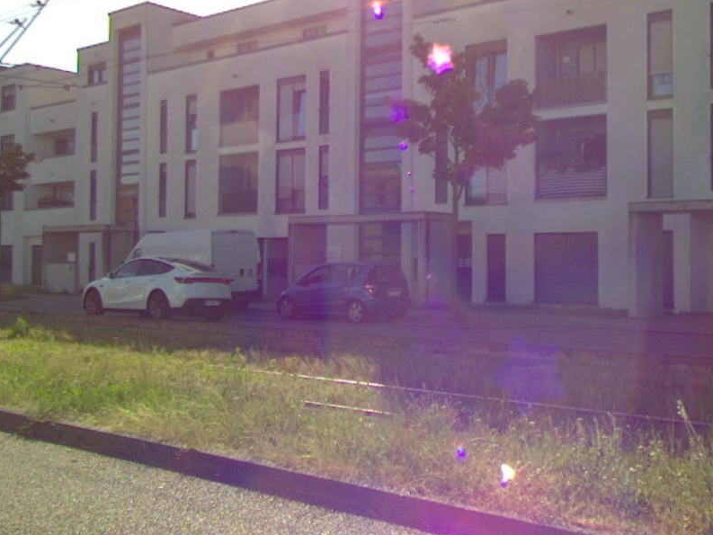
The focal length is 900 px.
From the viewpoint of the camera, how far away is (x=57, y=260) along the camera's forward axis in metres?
41.5

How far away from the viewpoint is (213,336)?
16.5 m

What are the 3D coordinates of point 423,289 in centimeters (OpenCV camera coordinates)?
(242, 77, 3182)

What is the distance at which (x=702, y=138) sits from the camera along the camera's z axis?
80.1 feet

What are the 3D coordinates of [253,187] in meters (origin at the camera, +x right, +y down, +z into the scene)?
(-4.41, -3.38, 39.11)

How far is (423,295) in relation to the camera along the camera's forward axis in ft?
104

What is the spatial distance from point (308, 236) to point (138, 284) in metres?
8.98

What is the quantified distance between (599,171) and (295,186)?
13088 mm

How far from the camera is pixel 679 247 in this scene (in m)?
24.9

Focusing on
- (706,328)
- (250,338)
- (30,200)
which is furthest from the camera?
(30,200)

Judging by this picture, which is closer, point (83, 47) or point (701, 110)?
point (701, 110)

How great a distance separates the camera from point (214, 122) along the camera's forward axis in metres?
38.4

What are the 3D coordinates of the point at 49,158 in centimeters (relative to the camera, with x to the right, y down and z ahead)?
(-1694, -591, 5056)

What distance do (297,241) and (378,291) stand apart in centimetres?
869

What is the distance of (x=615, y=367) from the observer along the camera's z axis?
11503mm

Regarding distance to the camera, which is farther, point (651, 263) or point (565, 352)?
point (651, 263)

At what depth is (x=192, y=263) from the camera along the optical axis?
2230cm

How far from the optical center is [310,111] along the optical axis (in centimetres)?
3463

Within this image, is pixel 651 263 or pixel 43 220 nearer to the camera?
pixel 651 263

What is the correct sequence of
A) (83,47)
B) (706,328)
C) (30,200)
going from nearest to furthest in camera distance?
(706,328), (83,47), (30,200)

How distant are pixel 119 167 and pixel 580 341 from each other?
3210 centimetres

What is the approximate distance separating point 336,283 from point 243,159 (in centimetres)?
1724

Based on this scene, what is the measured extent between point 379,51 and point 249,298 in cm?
1393
